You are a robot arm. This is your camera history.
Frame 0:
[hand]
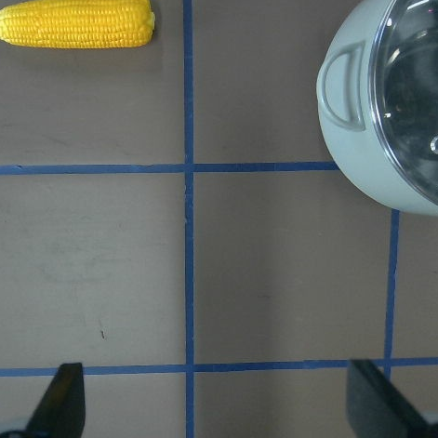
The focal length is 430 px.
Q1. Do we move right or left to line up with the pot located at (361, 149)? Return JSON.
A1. {"estimate": "right"}

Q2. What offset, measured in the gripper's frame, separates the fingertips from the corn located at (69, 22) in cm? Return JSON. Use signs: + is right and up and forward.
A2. {"right_cm": -12.0, "up_cm": 21.9, "forward_cm": 28.6}

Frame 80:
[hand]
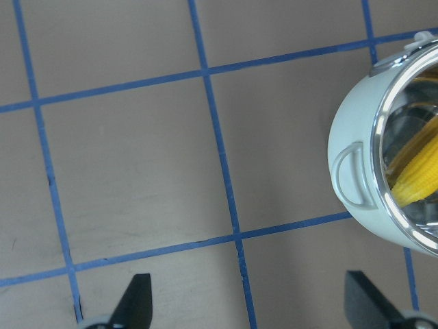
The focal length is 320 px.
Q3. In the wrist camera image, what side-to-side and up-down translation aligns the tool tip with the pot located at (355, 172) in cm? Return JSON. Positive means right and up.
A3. {"right_cm": 13.4, "up_cm": 3.1}

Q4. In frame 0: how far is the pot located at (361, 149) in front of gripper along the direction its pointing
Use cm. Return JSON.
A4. {"estimate_cm": 23.5}

